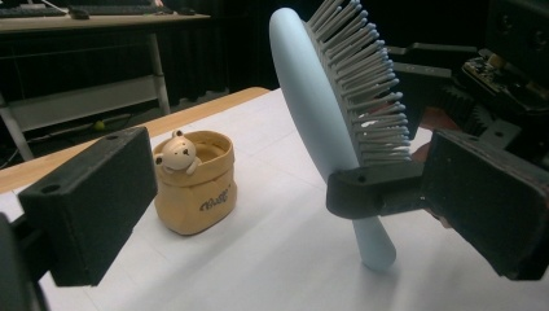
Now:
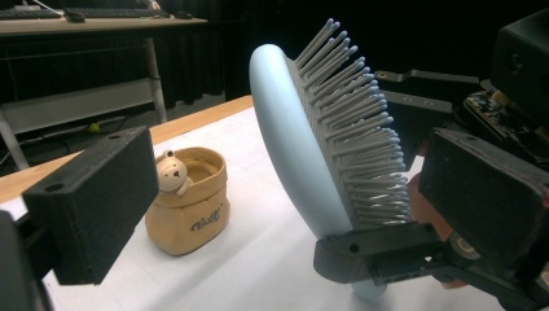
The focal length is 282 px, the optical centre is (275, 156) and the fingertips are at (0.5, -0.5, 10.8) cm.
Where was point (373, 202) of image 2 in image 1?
[378, 148]
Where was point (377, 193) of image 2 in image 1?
[382, 142]
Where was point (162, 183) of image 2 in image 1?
[172, 161]
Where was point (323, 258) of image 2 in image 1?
[334, 193]
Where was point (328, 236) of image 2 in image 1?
[338, 170]
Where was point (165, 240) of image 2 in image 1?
[174, 220]
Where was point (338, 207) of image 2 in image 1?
[349, 151]
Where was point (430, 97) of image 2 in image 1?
[431, 65]
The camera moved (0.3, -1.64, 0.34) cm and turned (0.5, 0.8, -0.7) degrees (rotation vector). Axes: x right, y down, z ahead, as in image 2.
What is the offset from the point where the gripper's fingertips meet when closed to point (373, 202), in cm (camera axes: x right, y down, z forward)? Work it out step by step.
Match in image 1: (378, 148)
Lens distortion: small
With the camera's turn undone = (378, 148) rotated by (-0.5, -0.8, 0.7) degrees = (374, 152)
Parallax in y = 152 - 202 = -50 px
Pixels from centre = 152 - 156 = -4 px
Depth = (focal length * move down - pixels from centre * move ahead) / parallax = (282 * (-1.64) - (-4) * 0.34) / (-50) = (-462.48 - (-1.36)) / (-50) = -461.12 / (-50) = 9.2 cm
Right of the camera = (x - centre x) * depth / focal length = (373 - 275) * 9.2 / 282 = 3.2 cm
Down from the camera = (y - centre y) * depth / focal length = (202 - 156) * 9.2 / 282 = 1.5 cm
Offset = (right, down, depth) - fingertips = (3.2, 1.5, 9.2) - (0.5, -0.5, 10.8) = (2.7, 2.0, -1.6) cm
Between the fingers? maybe
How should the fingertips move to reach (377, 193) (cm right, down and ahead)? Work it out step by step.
Match in image 1: (382, 142)
Lens distortion: small
With the camera's turn undone = (382, 142) rotated by (-0.5, -0.8, 0.7) degrees = (378, 146)
Parallax in y = 146 - 193 = -47 px
Pixels from centre = 146 - 156 = -10 px
Depth = (focal length * move down - pixels from centre * move ahead) / parallax = (282 * (-1.64) - (-10) * 0.34) / (-47) = (-462.48 - (-3.4)) / (-47) = -459.08 / (-47) = 9.8 cm
Right of the camera = (x - centre x) * depth / focal length = (377 - 275) * 9.8 / 282 = 3.5 cm
Down from the camera = (y - centre y) * depth / focal length = (193 - 156) * 9.8 / 282 = 1.3 cm
Offset = (right, down, depth) - fingertips = (3.5, 1.3, 9.8) - (0.5, -0.5, 10.8) = (3.0, 1.8, -1.0) cm
Between the fingers? maybe
